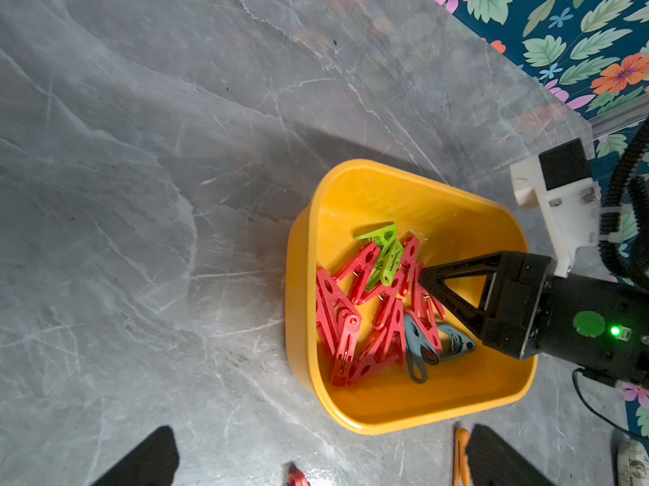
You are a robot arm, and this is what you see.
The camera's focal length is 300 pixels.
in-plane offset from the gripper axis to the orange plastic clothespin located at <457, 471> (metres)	right by 0.126; down by 0.210
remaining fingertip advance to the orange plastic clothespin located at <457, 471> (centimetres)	11.7
